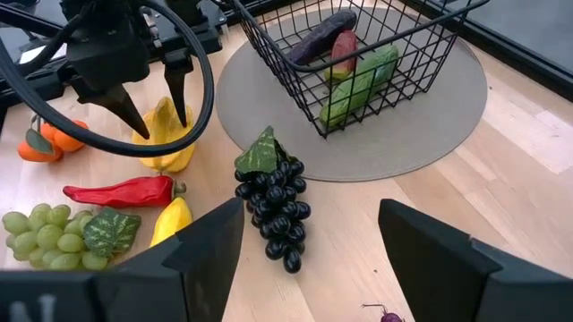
So how far is the spot at pixel (558, 246) from the round grey mat seen at (430, 116)? Roughly is fine.
Answer: My estimate is 18 cm.
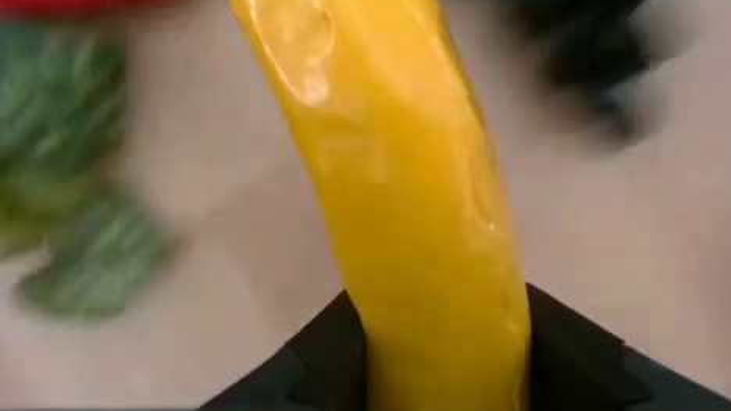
So how far is the banana seen at (400, 199) from the spot at pixel (133, 102)? Roughly is fine.
Answer: My estimate is 16 cm.
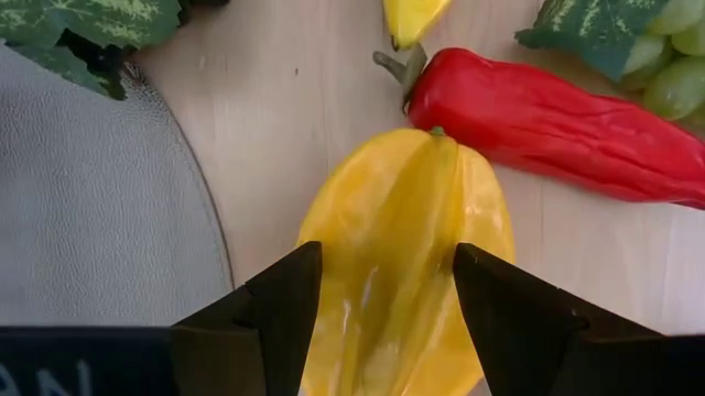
So how far is the spot at pixel (351, 196) from the yellow star-shaped fruit seen at (408, 248)? Roughly is fine.
Answer: My estimate is 2 cm.
